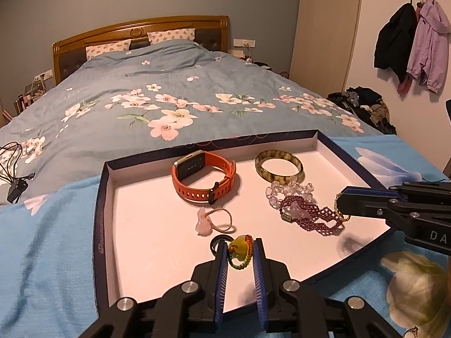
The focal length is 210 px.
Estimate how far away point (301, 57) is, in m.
2.051
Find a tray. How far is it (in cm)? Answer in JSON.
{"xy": [149, 248], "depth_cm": 16.9}
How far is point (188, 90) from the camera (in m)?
0.781
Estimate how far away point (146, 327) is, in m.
0.064
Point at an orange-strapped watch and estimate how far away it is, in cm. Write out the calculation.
Location: (191, 164)
Endpoints: (171, 169), (233, 184)
Apparent size = √((233 − 171)² + (184 − 169)²) = 64 px
True size ≈ 6.7 cm
Distance from the camera = focal length × true size / apparent size = 210 × 6.7 / 64 = 22.0 cm
